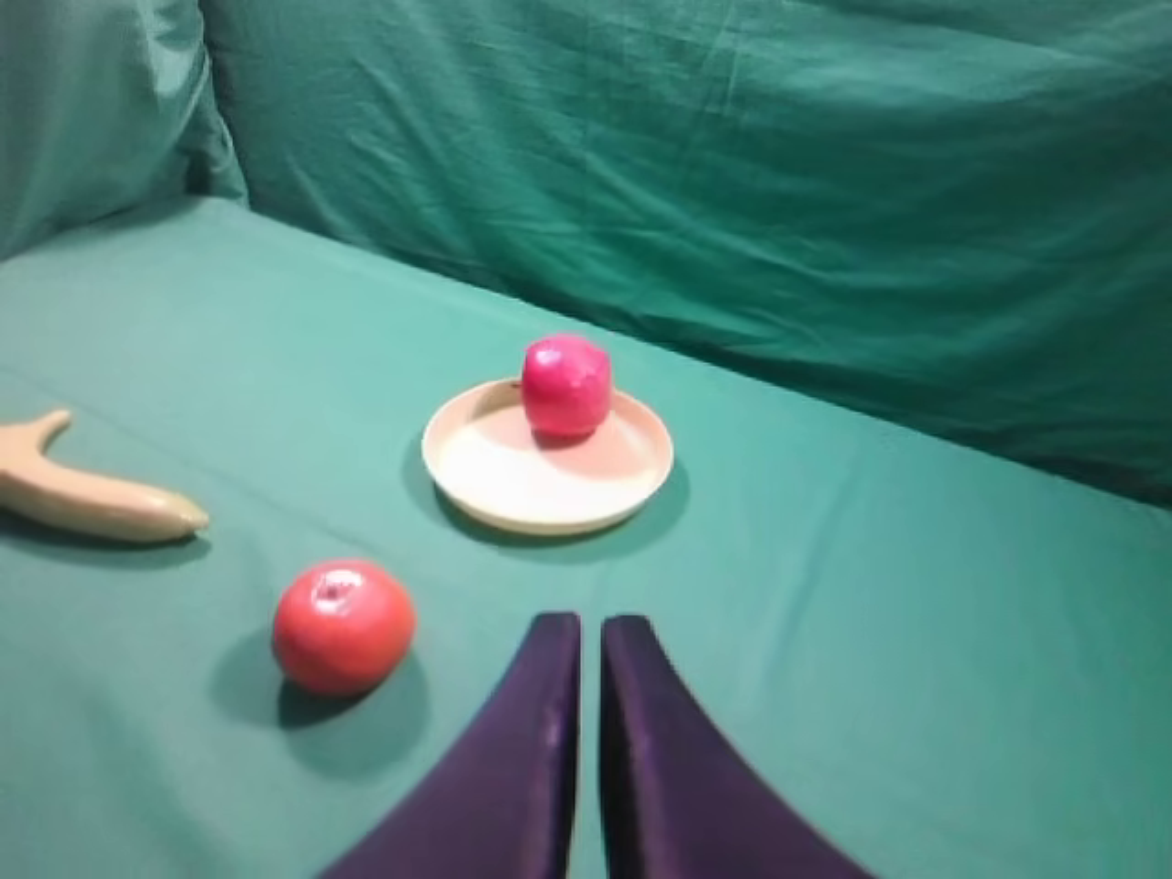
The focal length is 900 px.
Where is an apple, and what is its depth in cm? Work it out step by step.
Pixel: (343, 623)
Opposite edges: (293, 581), (387, 674)
Size in the image = sqrt((387 - 293)^2 + (674 - 581)^2) = 132 px
True size ≈ 7.1 cm
Distance = focal length * true size / size in the image = 900 * 7.1 / 132 = 48.4 cm
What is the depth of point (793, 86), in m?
0.691
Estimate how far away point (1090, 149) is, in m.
0.618
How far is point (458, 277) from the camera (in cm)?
94.9
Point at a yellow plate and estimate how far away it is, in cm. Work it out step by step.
Pixel: (519, 484)
Opposite edges: (424, 446), (668, 472)
Size in the image = sqrt((668 - 424)^2 + (472 - 446)^2) = 245 px
True size ≈ 17.9 cm
Distance = focal length * true size / size in the image = 900 * 17.9 / 245 = 65.8 cm
